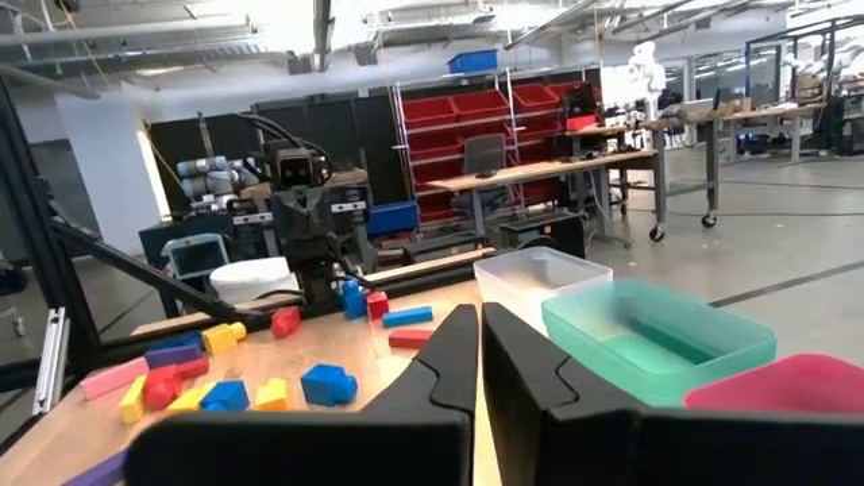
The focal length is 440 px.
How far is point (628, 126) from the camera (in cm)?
344.4
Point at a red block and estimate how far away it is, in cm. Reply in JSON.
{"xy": [375, 299], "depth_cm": 69.0}
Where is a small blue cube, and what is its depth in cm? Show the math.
Pixel: (328, 385)
Edges: (301, 385), (357, 385)
Size in pixels = 357 - 301 = 56 px
Real size: about 6.1 cm
Depth = focal length * real size / size in pixels = 440 * 6.1 / 56 = 47.9 cm
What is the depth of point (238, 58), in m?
4.578
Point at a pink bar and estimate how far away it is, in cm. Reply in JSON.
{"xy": [122, 375], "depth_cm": 58.9}
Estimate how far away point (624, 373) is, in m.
0.355
